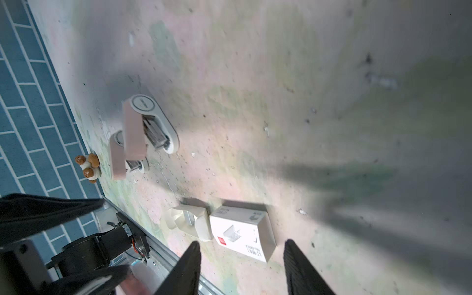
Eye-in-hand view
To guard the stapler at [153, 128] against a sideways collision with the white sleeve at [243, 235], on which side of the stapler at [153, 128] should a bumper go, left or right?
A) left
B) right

B

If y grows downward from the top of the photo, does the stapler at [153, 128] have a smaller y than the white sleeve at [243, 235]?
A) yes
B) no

A

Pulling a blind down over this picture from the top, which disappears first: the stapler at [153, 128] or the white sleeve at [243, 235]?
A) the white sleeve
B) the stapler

B

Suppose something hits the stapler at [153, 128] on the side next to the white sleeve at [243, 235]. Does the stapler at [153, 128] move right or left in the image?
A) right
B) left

B

